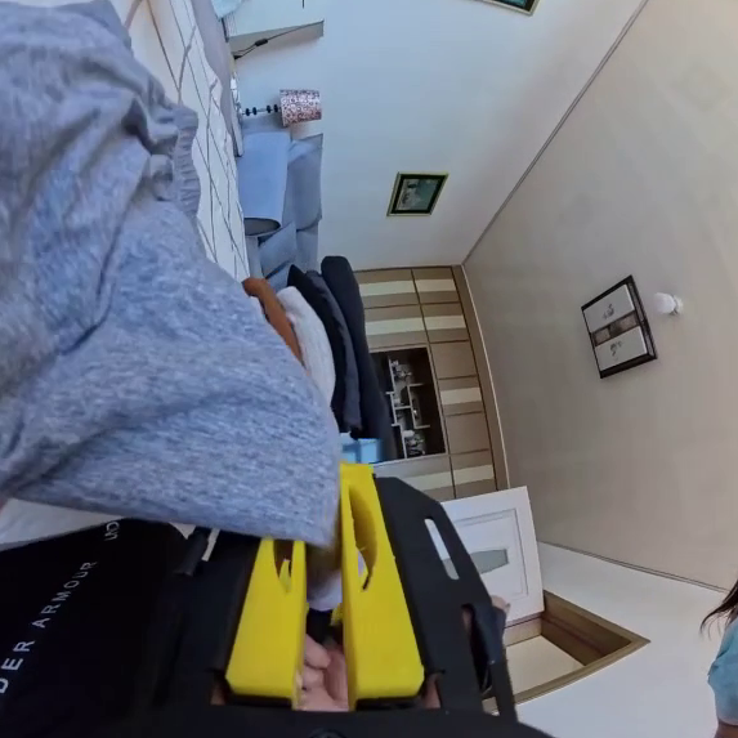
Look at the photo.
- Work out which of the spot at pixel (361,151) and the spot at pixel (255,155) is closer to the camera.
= spot at pixel (255,155)
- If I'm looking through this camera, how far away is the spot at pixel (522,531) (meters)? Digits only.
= 2.21
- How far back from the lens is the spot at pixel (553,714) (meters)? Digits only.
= 0.92
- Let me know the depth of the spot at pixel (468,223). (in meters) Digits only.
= 3.98
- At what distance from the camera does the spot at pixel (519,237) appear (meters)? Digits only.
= 3.54
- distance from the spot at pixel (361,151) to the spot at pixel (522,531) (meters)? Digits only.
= 3.12
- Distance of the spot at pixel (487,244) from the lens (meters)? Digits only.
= 4.14
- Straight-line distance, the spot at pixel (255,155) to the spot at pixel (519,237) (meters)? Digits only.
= 2.62
